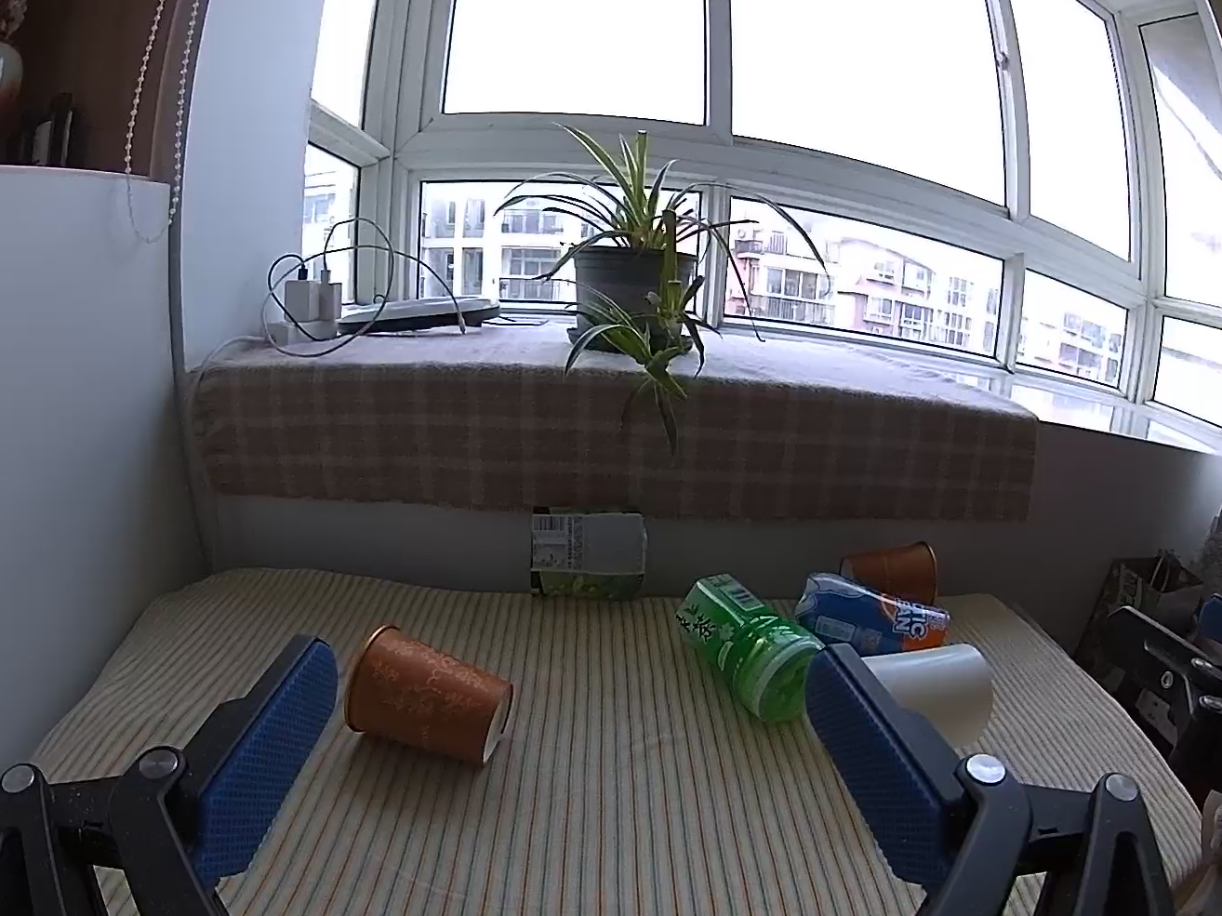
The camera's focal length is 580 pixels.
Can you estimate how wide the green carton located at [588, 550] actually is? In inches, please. About 3.8 inches
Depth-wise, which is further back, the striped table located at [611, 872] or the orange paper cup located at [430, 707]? The orange paper cup
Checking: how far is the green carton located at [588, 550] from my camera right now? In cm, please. About 47.0 centimeters
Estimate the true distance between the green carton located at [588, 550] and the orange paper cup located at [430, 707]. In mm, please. About 212 millimeters
